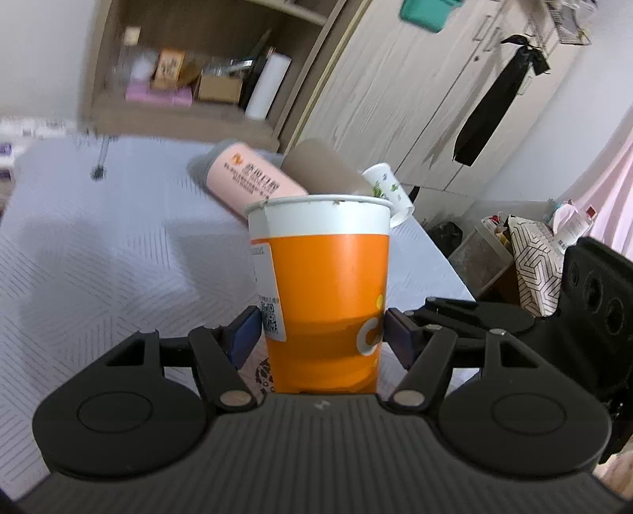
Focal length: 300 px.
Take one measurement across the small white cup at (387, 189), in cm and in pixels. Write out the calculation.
Actual span ≈ 10.0 cm
Edge pixels: (374, 164), (404, 221)
Span in pixels = √((404 − 374)² + (221 − 164)²) = 64 px
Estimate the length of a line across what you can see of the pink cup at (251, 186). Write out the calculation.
Actual span ≈ 6.4 cm
Edge pixels: (232, 211), (270, 162)
Span in pixels = √((270 − 232)² + (211 − 162)²) = 62 px
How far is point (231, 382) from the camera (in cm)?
6.6
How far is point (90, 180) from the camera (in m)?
0.240
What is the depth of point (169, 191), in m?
0.288
